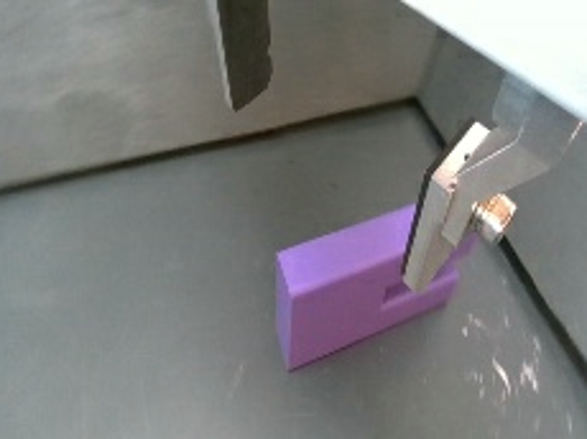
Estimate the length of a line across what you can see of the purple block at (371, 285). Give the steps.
Physical span ≈ 5.4 cm
Endpoints: (347, 228), (388, 325)
Span in the image = √((388 − 347)² + (325 − 228)²) = 105 px
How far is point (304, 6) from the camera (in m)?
0.286
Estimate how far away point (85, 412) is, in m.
0.190
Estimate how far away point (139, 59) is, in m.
0.262
